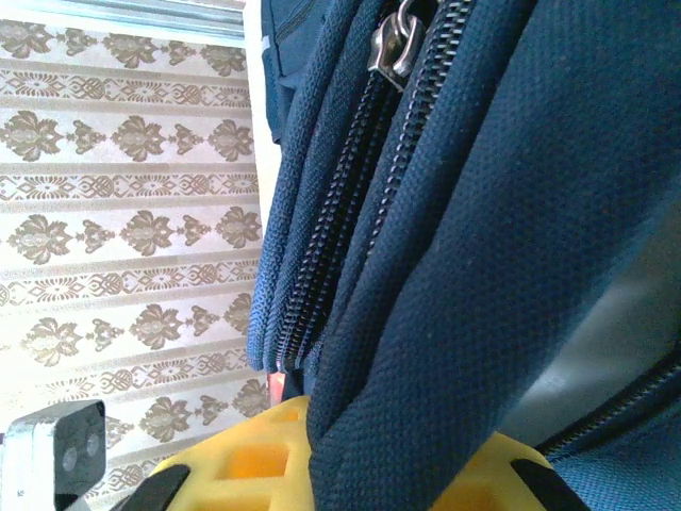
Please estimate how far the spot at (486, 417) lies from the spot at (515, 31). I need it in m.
0.052 meters
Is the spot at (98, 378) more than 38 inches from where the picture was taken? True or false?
False
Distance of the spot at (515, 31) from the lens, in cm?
5.7 centimeters
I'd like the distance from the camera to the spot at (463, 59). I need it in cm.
6.1 centimeters
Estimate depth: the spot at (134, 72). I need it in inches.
24.2 inches
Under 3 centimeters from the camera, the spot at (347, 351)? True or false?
False
